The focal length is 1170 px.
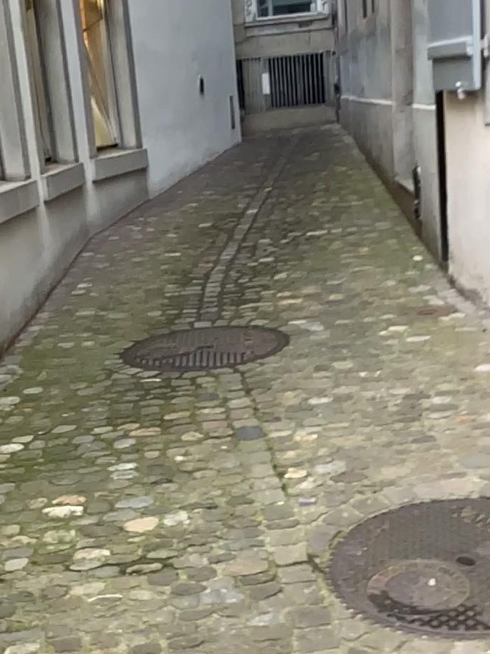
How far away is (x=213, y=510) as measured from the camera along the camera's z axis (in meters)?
3.47

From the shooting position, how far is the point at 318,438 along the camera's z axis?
393 centimetres

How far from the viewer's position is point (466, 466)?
3.62 meters

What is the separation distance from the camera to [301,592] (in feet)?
9.74

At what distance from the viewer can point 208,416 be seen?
4220 millimetres

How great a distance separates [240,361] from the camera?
15.7 ft
